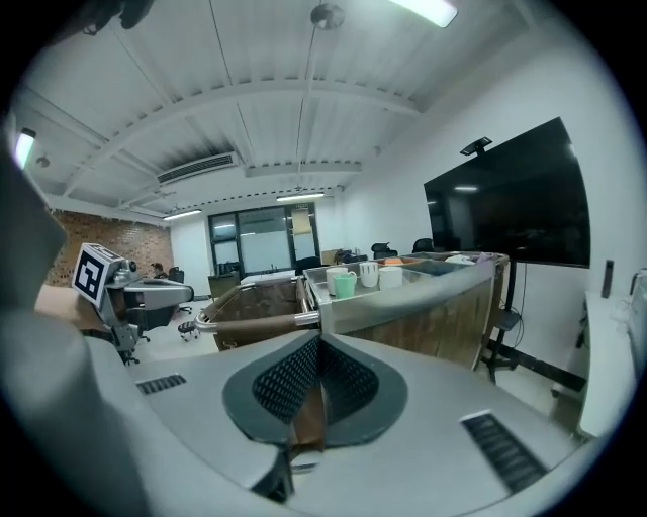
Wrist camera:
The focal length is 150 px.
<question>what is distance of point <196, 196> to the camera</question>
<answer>3.26 metres</answer>
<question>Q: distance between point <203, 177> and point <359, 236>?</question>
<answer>3.51 metres</answer>
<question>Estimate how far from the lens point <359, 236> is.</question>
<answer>3.71 metres</answer>
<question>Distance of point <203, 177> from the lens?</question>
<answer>2.06 metres</answer>
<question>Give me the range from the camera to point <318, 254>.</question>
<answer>4.82 metres</answer>
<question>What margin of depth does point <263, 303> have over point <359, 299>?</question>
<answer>0.37 metres</answer>
